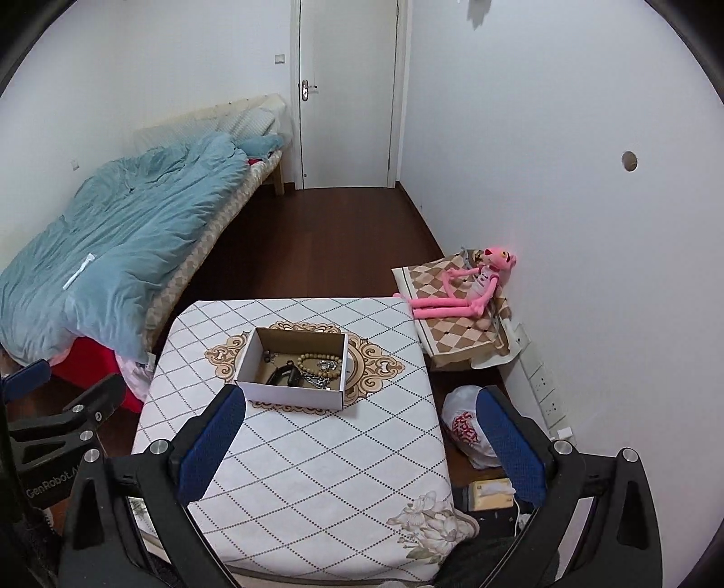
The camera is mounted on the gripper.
The picture puts the spot at [217, 270] at a depth of 1460 millimetres.
Of the spot at [507, 487] and the spot at [593, 367], the one sitting further away is the spot at [507, 487].
Of the spot at [319, 71] and the spot at [564, 319], nearest the camera position is the spot at [564, 319].
From the spot at [564, 319] to the spot at [217, 270] it is 1632 millimetres.
The z-distance from the camera to the spot at [470, 511] is 595 millimetres.
From the lens, the spot at [381, 226] is about 1876 millimetres away.
The spot at [593, 367] and the spot at [319, 71] are 2489 millimetres apart.
The segment joining the spot at [507, 487] and the spot at [381, 226] has a length of 1697 millimetres.
